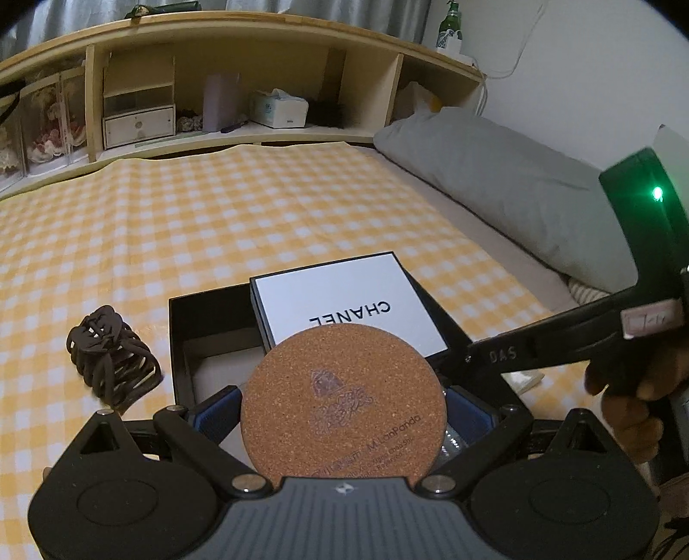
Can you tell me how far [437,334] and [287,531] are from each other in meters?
0.177

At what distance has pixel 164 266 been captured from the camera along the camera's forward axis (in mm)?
308

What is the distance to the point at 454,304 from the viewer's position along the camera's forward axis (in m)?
0.347

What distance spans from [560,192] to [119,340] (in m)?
0.657

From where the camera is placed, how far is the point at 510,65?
2.064ft

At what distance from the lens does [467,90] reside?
778 mm

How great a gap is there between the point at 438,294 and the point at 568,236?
286mm

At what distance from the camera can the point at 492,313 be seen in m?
0.348

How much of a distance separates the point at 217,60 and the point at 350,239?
64.9 centimetres

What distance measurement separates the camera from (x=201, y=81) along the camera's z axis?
57.8 cm

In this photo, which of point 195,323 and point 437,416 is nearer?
point 437,416

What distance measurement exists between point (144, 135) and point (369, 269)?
2.077ft

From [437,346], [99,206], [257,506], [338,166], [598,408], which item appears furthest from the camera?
[338,166]

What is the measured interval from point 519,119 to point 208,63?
852mm

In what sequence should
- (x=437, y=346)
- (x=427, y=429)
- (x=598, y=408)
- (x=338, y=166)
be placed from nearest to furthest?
(x=427, y=429) < (x=437, y=346) < (x=598, y=408) < (x=338, y=166)

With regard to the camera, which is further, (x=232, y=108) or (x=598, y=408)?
(x=232, y=108)

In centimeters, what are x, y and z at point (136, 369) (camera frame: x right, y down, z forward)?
(-15.8, 4.2, 20.5)

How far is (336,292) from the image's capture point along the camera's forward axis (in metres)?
0.210

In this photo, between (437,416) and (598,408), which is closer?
(437,416)

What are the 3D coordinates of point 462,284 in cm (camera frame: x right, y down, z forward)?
(14.7, -3.6, 38.1)

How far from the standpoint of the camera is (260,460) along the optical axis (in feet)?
0.357

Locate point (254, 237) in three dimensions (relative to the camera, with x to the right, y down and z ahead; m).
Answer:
(-0.109, -0.093, 0.372)

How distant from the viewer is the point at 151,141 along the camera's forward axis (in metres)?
0.511
